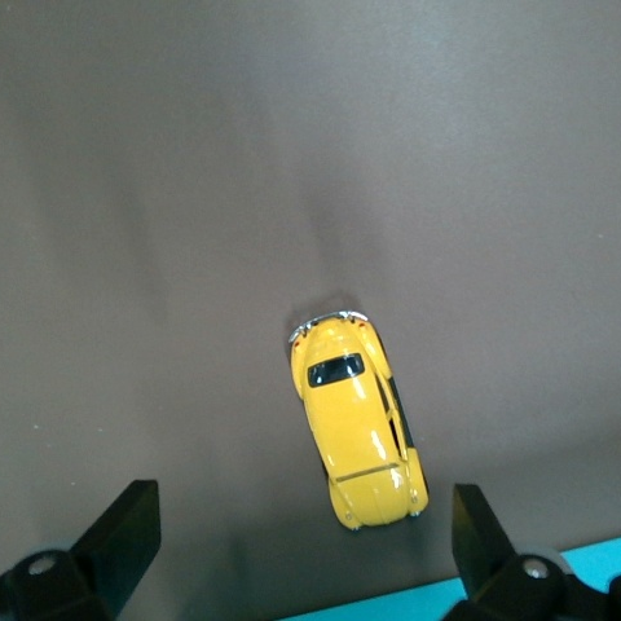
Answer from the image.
1. The yellow beetle car at (342, 374), length end to end? Report lengths in meters.
About 0.105m
